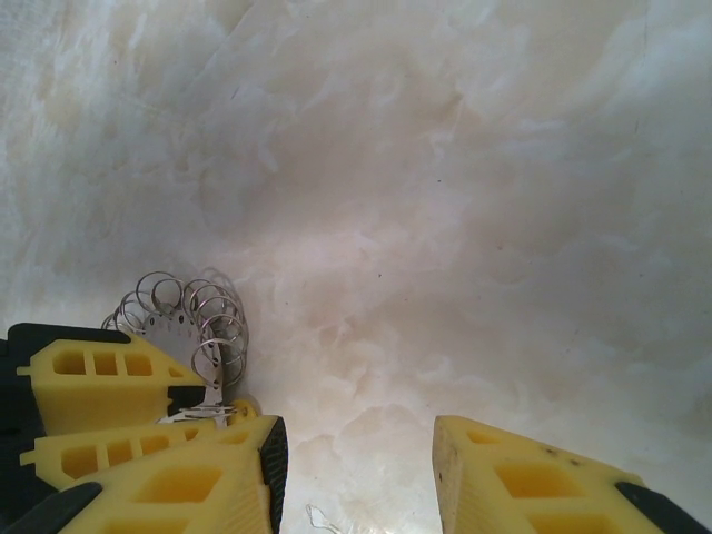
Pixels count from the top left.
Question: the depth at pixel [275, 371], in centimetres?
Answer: 18 cm.

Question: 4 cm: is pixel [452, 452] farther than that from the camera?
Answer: Yes.

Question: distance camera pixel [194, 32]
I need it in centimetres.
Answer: 25 cm.

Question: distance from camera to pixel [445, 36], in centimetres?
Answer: 15 cm.

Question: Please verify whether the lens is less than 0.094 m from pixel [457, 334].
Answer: No.

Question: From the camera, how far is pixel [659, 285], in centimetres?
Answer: 11 cm.

